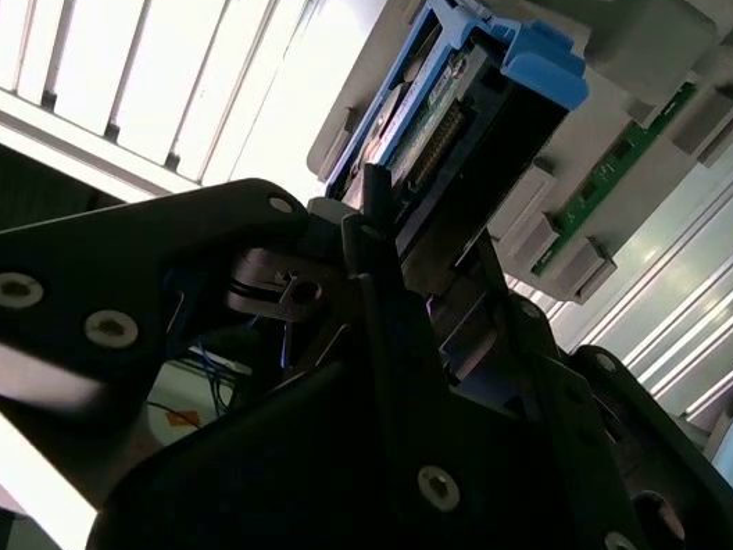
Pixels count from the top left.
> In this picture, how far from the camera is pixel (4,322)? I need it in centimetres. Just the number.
6.6
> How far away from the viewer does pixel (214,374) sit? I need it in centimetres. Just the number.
128.9
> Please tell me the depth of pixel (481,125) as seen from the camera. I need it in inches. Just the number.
5.1
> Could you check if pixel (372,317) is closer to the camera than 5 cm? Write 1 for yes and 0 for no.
0
